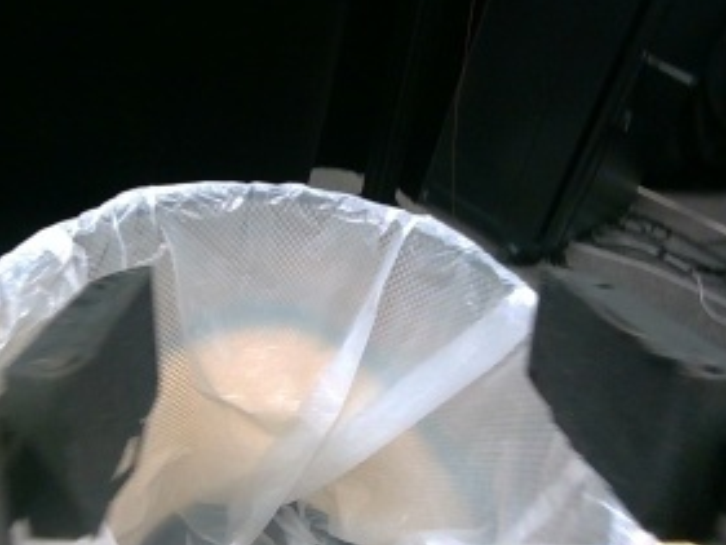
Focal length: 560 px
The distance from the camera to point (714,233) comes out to 2.15 m.
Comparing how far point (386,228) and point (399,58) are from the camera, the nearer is point (386,228).
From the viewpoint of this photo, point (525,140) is 1.66 m away.
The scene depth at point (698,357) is 0.07 m.
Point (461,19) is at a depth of 1.54 m.
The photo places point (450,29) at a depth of 1.55 m.
